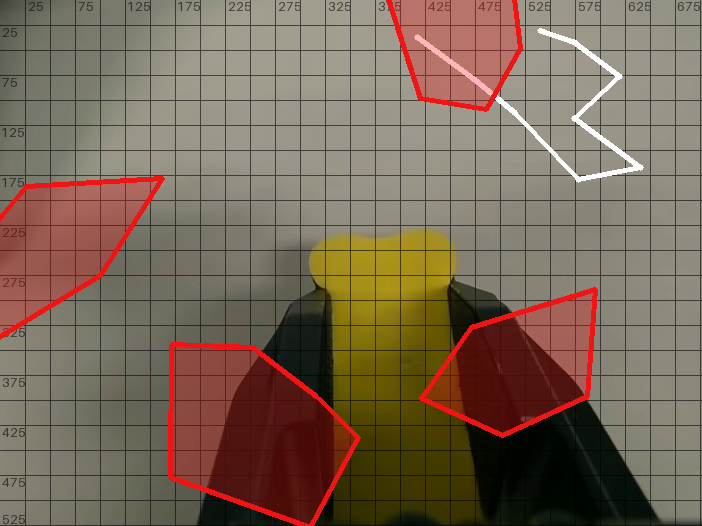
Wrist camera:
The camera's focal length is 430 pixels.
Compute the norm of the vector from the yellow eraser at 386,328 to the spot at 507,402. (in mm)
33 millimetres
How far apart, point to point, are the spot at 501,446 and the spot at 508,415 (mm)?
6 millimetres
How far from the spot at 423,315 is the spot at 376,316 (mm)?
10 millimetres
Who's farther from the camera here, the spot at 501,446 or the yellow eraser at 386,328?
The yellow eraser at 386,328
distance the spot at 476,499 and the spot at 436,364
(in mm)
25 millimetres
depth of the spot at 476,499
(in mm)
75 millimetres
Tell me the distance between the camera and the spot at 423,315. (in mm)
92 millimetres
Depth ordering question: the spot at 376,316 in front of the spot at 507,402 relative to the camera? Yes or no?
No
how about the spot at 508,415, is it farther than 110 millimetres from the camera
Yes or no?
No
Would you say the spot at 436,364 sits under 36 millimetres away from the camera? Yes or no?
No
